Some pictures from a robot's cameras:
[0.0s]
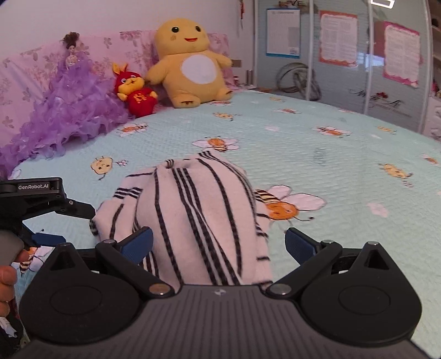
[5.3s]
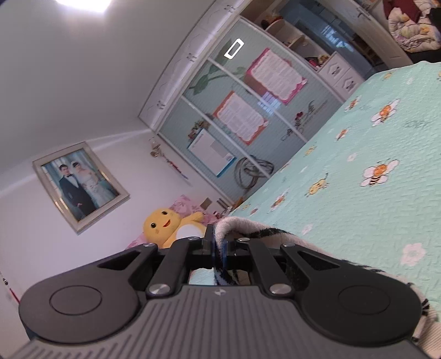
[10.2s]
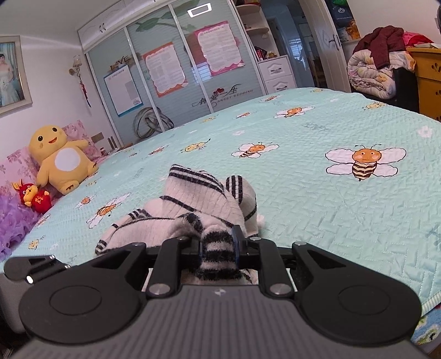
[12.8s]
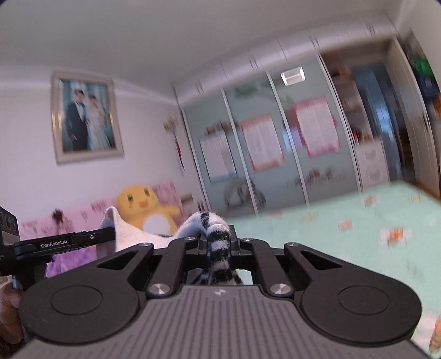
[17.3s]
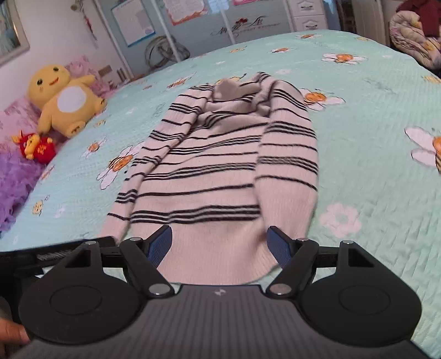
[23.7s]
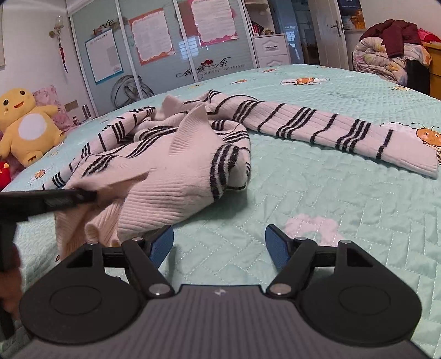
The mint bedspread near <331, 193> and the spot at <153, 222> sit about 0.153 m from each other.
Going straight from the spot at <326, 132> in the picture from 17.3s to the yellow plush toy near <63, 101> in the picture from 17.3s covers 1.443 m.
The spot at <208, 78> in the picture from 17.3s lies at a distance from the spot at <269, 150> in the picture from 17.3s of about 0.608 m.
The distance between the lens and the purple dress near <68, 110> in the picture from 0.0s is 0.642 m.
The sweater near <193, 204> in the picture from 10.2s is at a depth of 0.246 m.
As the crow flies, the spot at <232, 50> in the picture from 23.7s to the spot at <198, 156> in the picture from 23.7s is 2.209 m.
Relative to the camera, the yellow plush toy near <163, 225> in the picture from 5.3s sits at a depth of 1.562 m.
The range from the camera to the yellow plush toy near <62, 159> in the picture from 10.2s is 1.179 m.
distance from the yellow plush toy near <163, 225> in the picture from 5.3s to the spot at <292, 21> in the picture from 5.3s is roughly 3.217 m
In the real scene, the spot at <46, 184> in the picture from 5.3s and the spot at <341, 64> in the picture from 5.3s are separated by 3.269 m, point to point.
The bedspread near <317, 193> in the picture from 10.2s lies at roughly 0.322 m from the camera.
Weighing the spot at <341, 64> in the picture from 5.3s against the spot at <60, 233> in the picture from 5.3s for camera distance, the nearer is the spot at <60, 233> in the picture from 5.3s.
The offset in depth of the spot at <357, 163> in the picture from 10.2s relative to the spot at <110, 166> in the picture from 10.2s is -0.959 m.
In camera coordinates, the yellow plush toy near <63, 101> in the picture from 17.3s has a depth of 0.976 m.
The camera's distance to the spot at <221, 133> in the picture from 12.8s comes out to 2.674 m.
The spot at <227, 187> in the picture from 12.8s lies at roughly 2.762 m from the camera.
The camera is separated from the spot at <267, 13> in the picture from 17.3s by 1.589 m.
